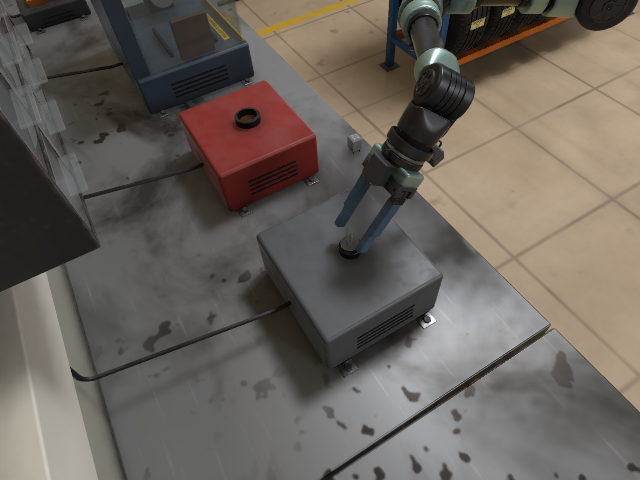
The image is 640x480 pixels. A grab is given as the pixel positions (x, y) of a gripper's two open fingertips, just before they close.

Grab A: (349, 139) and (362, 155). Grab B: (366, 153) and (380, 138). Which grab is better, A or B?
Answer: A

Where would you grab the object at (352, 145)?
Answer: [[342, 150], [365, 146]]

